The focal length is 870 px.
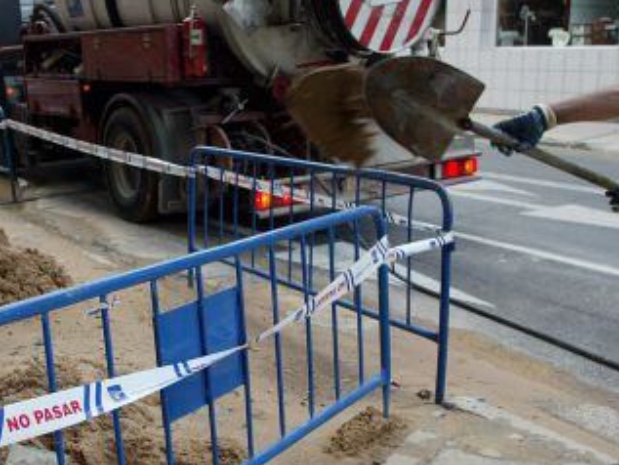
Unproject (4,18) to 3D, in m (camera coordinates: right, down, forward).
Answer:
(-4.11, -2.89, 11.27)

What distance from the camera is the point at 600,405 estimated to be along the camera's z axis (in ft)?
15.1

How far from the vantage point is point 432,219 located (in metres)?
8.49

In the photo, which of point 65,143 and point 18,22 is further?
point 18,22

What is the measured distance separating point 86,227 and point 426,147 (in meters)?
5.78

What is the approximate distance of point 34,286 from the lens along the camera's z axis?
5725 mm

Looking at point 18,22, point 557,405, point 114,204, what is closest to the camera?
point 557,405

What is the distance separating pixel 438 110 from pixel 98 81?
6238 mm

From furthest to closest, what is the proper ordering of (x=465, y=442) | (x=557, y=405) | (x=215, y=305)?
(x=557, y=405) → (x=465, y=442) → (x=215, y=305)

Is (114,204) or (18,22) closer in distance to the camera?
(114,204)

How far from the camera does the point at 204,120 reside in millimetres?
7873

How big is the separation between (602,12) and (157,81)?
1407 centimetres

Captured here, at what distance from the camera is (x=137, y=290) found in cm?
620

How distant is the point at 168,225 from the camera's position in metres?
8.63

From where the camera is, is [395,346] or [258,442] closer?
[258,442]

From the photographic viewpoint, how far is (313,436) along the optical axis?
12.9 feet

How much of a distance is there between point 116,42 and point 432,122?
569 cm

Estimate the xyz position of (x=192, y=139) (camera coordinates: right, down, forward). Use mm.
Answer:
(-1107, -872, 8103)

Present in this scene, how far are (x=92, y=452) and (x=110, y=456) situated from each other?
0.09m

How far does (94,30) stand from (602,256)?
219 inches

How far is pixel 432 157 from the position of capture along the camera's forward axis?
129 inches

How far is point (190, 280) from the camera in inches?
222

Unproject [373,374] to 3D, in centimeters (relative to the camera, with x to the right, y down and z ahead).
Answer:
(33, 75, 475)
